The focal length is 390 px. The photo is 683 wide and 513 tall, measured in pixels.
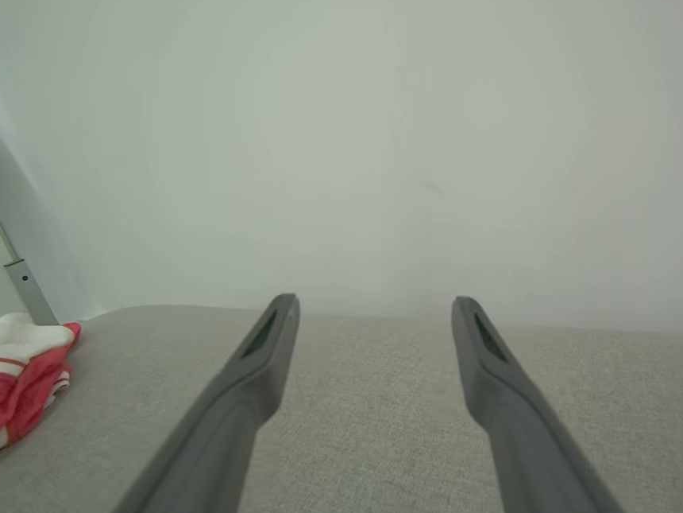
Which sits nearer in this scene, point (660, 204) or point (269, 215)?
point (660, 204)

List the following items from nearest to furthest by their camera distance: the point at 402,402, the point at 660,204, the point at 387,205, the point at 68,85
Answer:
the point at 402,402 < the point at 660,204 < the point at 387,205 < the point at 68,85

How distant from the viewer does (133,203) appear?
0.90 metres

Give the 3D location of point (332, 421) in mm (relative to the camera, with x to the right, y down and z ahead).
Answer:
(-7, 118, 276)

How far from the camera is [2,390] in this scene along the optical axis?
1.046ft

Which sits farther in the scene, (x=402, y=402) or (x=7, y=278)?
(x=7, y=278)

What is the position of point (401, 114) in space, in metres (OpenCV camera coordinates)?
(0.085, -0.199, 0.557)

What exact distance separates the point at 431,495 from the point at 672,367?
0.19 meters

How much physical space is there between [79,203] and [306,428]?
0.96 m

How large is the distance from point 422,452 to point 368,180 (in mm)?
456

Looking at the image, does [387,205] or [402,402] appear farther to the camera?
[387,205]

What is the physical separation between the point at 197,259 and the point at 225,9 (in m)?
0.47

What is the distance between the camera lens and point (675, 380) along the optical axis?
0.22m

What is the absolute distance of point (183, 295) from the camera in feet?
3.07

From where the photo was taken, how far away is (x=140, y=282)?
3.237ft

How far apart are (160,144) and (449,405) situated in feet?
2.48

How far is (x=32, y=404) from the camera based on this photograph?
1.088ft

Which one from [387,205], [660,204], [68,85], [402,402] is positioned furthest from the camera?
[68,85]

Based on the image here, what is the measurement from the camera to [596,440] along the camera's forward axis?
0.20m

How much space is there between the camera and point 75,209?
101.1cm

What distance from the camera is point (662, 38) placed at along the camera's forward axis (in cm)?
38.9

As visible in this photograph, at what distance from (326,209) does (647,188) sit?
459 millimetres

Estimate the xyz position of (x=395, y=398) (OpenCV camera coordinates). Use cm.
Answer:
(4.0, 10.6, 28.3)
